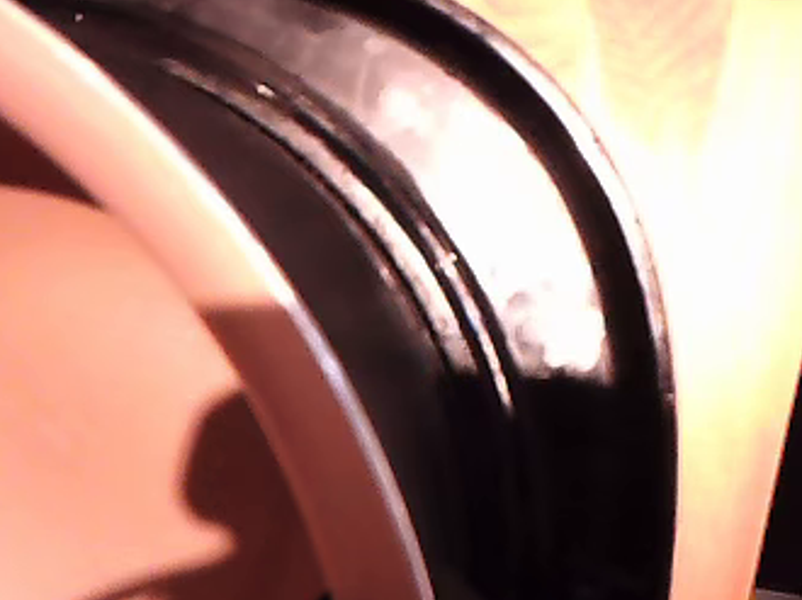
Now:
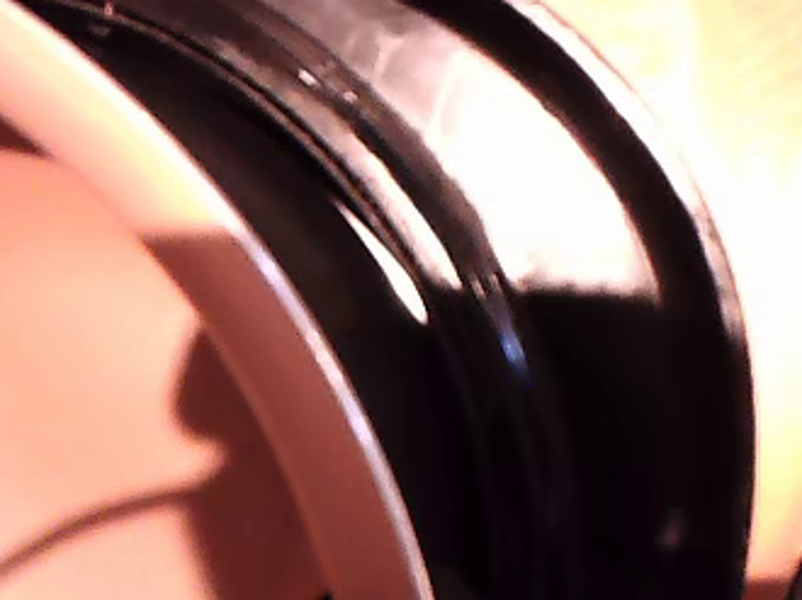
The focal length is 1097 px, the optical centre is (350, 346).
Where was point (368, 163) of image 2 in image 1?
[309, 138]
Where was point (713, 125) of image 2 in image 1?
[626, 106]
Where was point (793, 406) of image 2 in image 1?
[743, 348]
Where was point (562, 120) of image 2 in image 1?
[466, 75]
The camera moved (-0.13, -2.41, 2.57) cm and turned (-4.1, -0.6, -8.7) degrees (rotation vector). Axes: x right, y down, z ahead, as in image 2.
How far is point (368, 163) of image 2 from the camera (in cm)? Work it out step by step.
Match in image 1: (309, 138)
Lens distortion: small
Corrected for the turn = (309, 138) rotated by (4.1, 0.6, 8.7) degrees = (358, 53)
Parallax in y = 53 - 163 = -110 px
Pixels from centre = 53 - 346 = -293 px
Depth = (focal length · move down - pixels from centre · move ahead) / parallax = (1097 · (-2.41) - (-293) · 2.57) / (-110) = (-2643.77 - (-753.01)) / (-110) = -1890.76 / (-110) = 17.2 cm
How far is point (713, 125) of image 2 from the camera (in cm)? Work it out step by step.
Match in image 1: (626, 106)
Lens distortion: small
Corrected for the turn = (626, 106) rotated by (4.1, 0.6, 8.7) degrees = (683, 68)
Parallax in y = 68 - 125 = -57 px
Pixels from centre = 68 - 346 = -278 px
Depth = (focal length · move down - pixels from centre · move ahead) / parallax = (1097 · (-2.41) - (-278) · 2.57) / (-57) = (-2643.77 - (-714.46)) / (-57) = -1929.31 / (-57) = 33.8 cm
